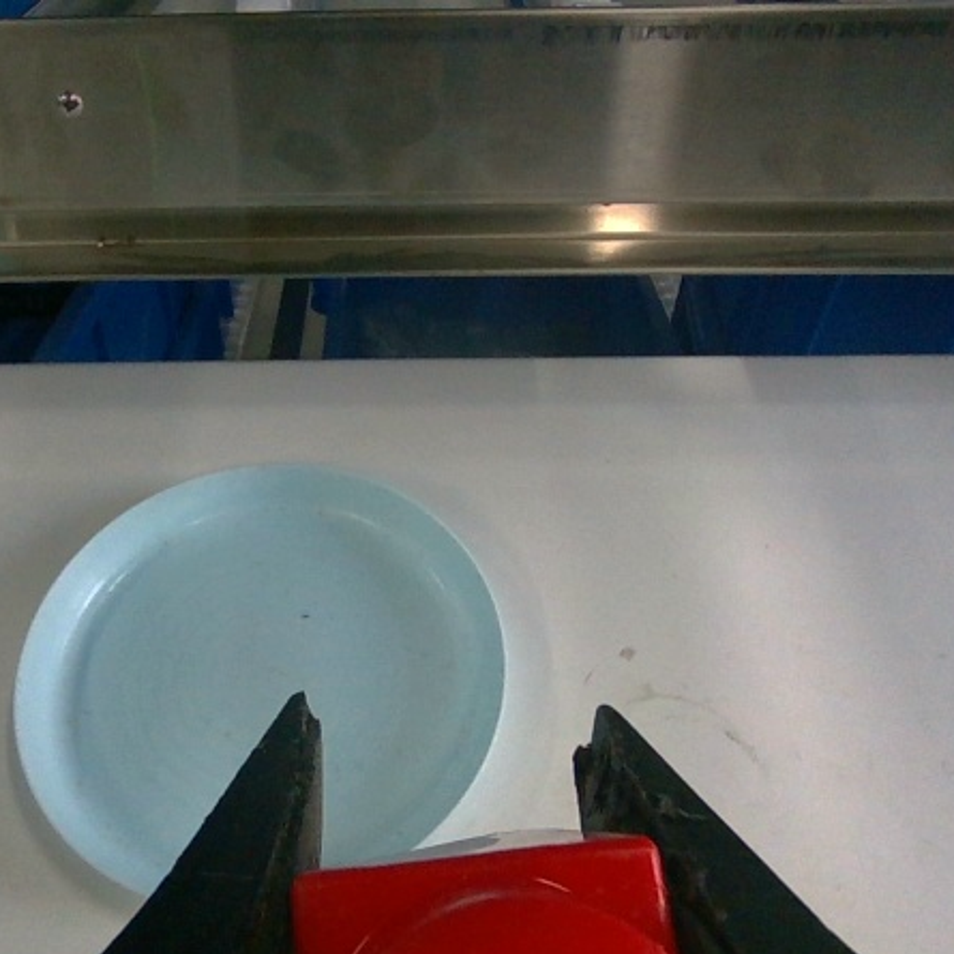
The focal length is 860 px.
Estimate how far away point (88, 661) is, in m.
0.340
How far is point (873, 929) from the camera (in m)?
0.281
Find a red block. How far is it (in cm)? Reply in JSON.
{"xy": [498, 944], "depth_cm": 6.3}
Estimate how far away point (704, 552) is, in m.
0.378
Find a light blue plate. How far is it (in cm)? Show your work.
Pixel: (249, 646)
Edges: (14, 706), (500, 636)
Apparent span = √((500 - 14)² + (706 - 636)²) = 491 px
Real span ≈ 18.3 cm
Depth = focal length × real span / apparent span = 860 × 18.3 / 491 = 32.1 cm
